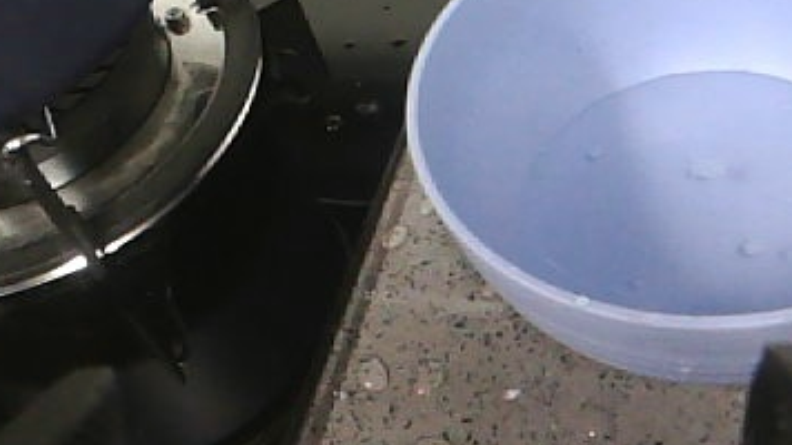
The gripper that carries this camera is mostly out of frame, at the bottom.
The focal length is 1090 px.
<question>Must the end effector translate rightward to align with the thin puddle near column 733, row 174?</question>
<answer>Yes</answer>
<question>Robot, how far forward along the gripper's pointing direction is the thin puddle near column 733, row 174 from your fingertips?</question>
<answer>198 millimetres</answer>
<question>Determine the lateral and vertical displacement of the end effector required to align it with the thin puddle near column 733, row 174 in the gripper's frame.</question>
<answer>Right: 89 millimetres; down: 52 millimetres</answer>
